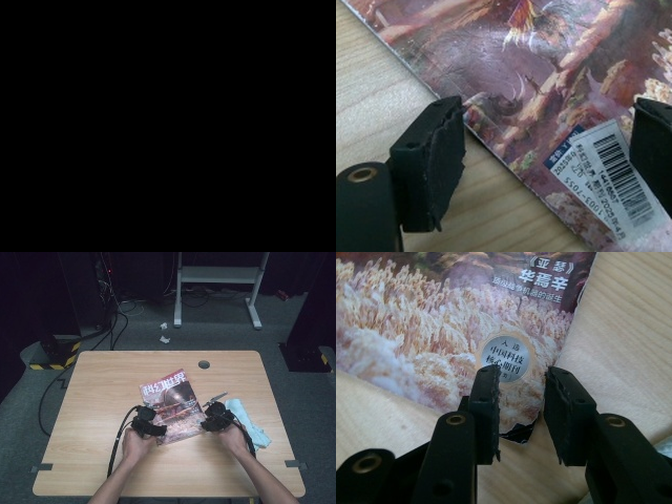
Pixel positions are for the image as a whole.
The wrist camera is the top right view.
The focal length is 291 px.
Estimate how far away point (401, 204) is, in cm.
6.7
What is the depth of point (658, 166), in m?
0.080
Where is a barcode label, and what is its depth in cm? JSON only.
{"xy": [607, 175], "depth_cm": 10.8}
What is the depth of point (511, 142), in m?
0.108
